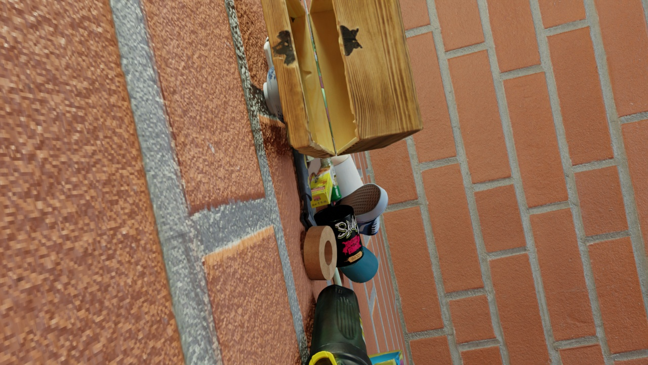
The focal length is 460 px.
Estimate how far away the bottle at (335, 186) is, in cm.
106.7
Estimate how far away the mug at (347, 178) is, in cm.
113.4
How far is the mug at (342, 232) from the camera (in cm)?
91.1
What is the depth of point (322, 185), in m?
0.960
